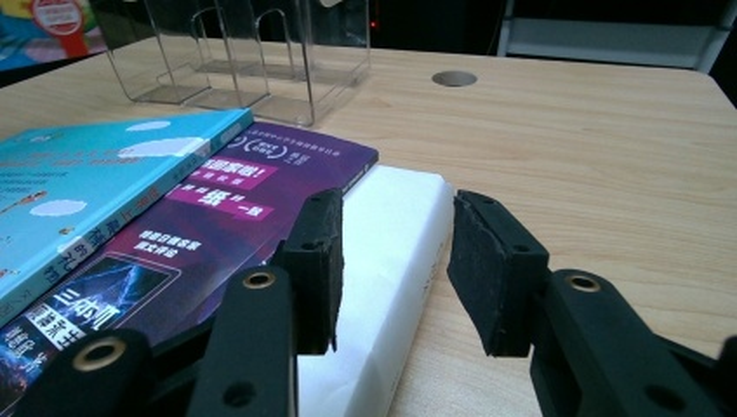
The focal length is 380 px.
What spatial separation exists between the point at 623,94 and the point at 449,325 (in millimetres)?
329

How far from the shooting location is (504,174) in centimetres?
27.3

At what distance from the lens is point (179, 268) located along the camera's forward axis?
153 millimetres

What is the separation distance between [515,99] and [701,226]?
0.198 meters

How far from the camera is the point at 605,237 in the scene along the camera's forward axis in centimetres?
21.8

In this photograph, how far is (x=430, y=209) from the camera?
7.37 inches

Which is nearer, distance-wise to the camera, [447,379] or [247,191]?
[447,379]

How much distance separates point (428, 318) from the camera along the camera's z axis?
182 millimetres

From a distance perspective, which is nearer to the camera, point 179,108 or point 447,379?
point 447,379

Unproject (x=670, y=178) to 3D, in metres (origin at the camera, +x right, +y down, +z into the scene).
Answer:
(0.209, -0.021, 0.259)

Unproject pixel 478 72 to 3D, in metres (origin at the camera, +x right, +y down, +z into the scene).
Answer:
(0.129, -0.157, 0.435)

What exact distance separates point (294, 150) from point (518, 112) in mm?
229

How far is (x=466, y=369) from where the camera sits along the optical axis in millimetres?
162

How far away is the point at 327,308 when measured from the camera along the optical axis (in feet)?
0.248

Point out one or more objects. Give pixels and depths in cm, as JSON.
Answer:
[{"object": "white book", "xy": [395, 235], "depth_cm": 17.3}]

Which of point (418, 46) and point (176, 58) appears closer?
point (176, 58)

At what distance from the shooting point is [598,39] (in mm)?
1556

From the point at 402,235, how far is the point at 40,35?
364mm
